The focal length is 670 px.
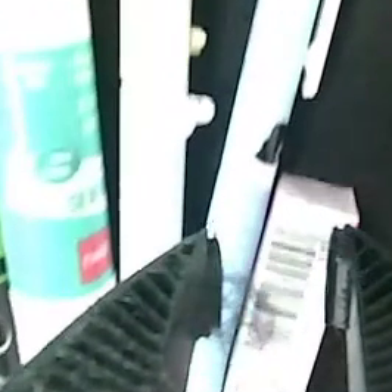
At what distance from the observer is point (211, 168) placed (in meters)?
0.138

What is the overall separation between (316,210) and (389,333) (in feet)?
0.101

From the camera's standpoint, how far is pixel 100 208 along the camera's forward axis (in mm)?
134

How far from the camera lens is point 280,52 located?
0.118m

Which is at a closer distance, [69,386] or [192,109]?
[69,386]

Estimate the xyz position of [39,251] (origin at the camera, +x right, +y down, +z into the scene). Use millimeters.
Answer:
(-29, 10, 131)

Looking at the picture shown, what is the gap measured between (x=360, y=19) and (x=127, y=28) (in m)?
0.043

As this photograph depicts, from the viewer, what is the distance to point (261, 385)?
0.460ft

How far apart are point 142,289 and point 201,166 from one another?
0.114ft

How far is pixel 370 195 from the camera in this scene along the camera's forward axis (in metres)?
0.136

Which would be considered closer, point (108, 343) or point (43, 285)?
point (108, 343)

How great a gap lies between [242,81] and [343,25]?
0.022 m

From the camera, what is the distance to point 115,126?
13.7 centimetres

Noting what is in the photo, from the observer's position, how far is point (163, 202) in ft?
0.423

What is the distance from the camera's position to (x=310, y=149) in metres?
0.134

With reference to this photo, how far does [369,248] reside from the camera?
11.7 centimetres

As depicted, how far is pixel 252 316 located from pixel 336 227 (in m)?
0.025

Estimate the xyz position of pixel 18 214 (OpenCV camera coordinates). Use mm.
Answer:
(-33, 3, 130)

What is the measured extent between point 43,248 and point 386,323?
0.065 metres

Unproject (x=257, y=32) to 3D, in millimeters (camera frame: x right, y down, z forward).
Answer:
(11, -29, 119)
